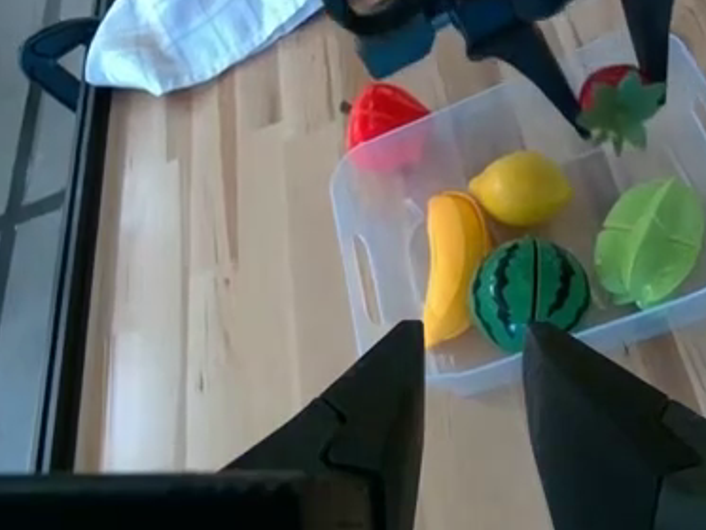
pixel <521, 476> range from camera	314mm
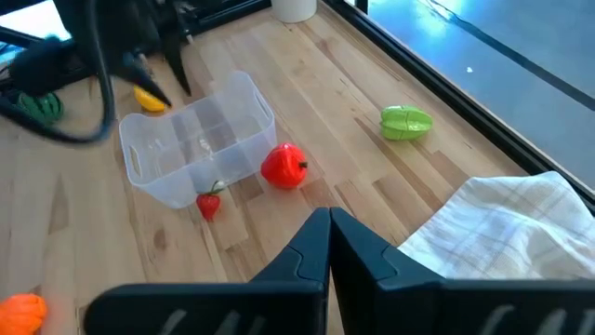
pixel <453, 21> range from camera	2096mm
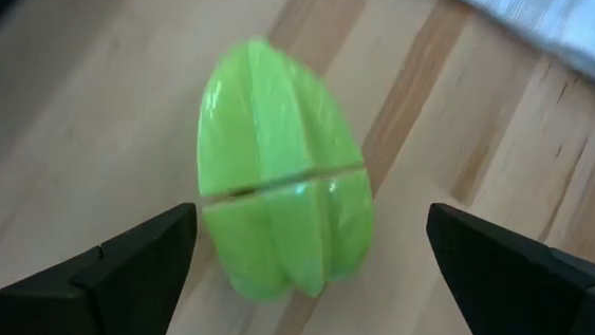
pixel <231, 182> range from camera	96mm
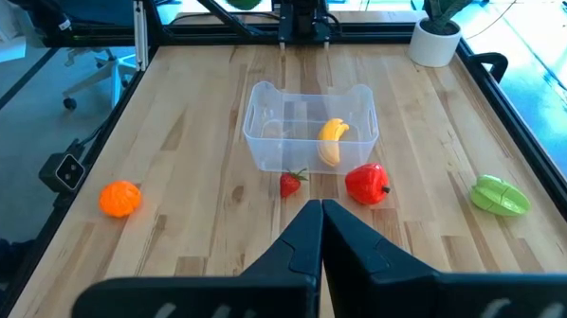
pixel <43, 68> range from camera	2104mm
